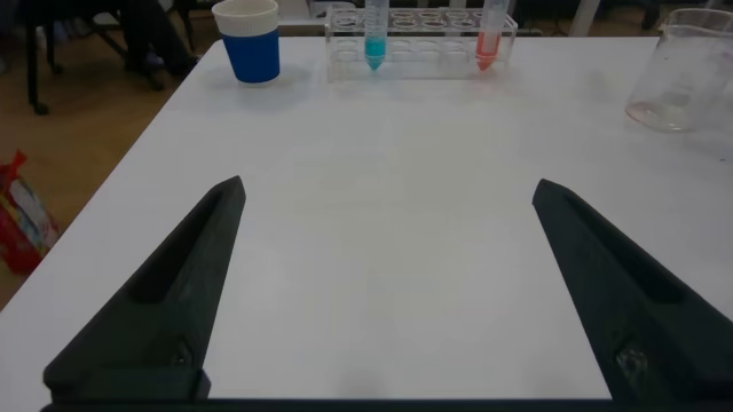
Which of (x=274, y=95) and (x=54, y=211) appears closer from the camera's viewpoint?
(x=274, y=95)

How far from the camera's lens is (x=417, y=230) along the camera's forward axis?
302mm

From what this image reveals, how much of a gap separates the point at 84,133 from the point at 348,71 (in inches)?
68.84

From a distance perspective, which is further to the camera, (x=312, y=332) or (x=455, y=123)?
(x=455, y=123)

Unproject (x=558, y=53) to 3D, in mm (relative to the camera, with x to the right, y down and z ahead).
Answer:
(306, -235, 568)

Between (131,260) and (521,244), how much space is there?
0.303 m

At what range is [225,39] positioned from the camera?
44.5 centimetres

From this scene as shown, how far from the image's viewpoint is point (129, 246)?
0.952ft

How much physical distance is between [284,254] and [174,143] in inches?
8.00

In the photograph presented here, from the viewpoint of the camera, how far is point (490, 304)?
0.253m

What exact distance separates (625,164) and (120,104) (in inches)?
87.18

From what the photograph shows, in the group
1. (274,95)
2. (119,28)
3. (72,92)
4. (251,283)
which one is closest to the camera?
(251,283)

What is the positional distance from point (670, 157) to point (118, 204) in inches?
21.05

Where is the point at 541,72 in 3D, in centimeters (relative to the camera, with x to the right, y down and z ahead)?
(25.6, -18.7, 52.0)

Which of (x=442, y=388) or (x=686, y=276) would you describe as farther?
(x=686, y=276)

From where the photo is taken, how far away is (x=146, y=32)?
1.920 metres

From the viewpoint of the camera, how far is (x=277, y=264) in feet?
0.911

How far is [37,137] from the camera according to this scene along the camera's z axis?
5.525 feet

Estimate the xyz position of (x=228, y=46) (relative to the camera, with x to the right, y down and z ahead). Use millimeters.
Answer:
(-161, -194, 450)

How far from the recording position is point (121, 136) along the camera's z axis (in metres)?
1.690

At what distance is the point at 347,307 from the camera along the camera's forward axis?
25.2 cm

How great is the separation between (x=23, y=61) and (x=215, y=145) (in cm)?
291.0

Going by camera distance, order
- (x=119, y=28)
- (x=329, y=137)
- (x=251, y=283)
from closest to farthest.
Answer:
1. (x=251, y=283)
2. (x=329, y=137)
3. (x=119, y=28)
